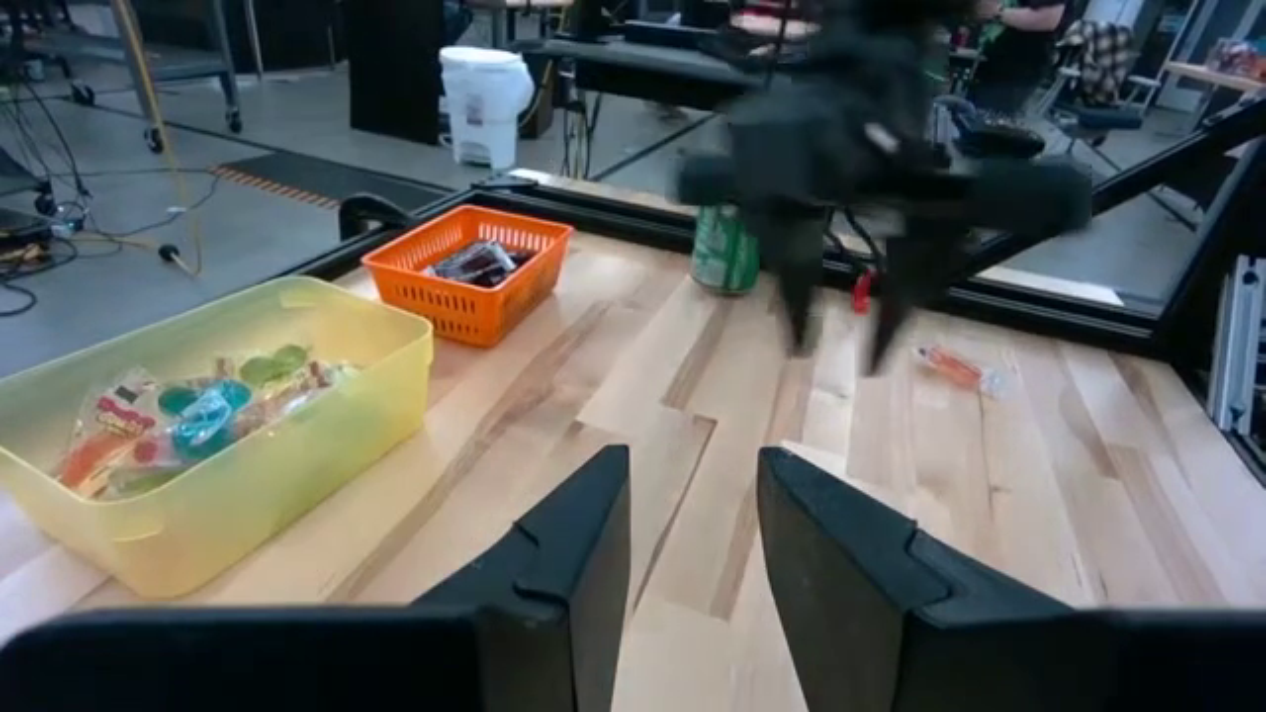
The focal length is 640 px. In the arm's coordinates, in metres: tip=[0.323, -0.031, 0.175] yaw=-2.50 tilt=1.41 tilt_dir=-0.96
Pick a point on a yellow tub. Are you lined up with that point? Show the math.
Yellow tub: pixel (165, 536)
Where the gripper would land if lowered vertically: below the image
Offset right in the image ≈ -0.185 m
Offset up in the image ≈ 0.106 m
Image right, in the arm's axes = (cos(yaw), sin(yaw)) = (cos(-2.50), sin(-2.50)) = (-0.801, -0.598)
Image up, in the arm's axes = (-sin(yaw), cos(yaw)) = (0.598, -0.801)
Move = offset right × image right + offset up × image up = -0.185 × (-0.801, -0.598) + 0.106 × (0.598, -0.801) = (0.212, 0.026) m
Goal = tip + move = (0.323, -0.031) + (0.212, 0.026) = (0.535, -0.005) m
Length of the move = √(0.212² + 0.026²) = 0.214 m
Lined up (within 0.02 m)? 0.214 ≥ 0.02, so no
